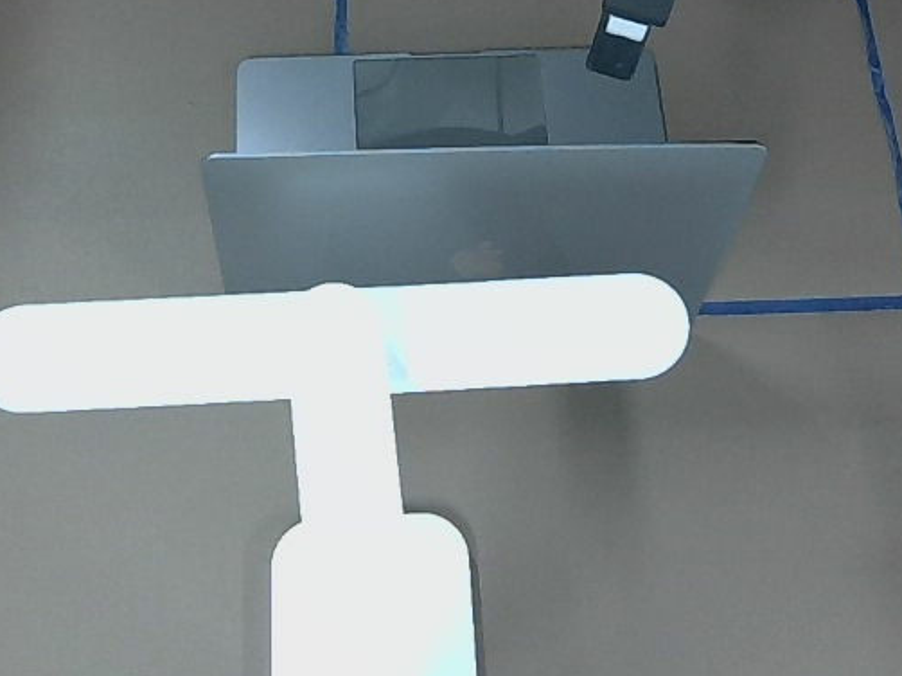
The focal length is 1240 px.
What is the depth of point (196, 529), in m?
0.78
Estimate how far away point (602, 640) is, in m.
0.76
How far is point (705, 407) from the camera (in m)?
0.82
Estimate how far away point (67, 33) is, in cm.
91.9
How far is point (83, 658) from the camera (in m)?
0.74
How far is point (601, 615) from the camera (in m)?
0.77
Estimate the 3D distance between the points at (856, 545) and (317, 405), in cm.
48.0
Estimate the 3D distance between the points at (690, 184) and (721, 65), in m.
0.27
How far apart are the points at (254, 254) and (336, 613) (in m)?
0.31
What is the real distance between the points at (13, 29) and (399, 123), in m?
0.30
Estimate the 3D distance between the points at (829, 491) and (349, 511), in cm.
47.0
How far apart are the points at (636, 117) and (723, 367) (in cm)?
18.9
